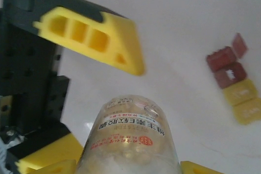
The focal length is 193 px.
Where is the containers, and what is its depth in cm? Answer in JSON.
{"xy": [237, 87], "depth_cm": 27.6}
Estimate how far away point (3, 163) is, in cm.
45.4
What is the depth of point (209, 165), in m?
0.299
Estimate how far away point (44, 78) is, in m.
0.158
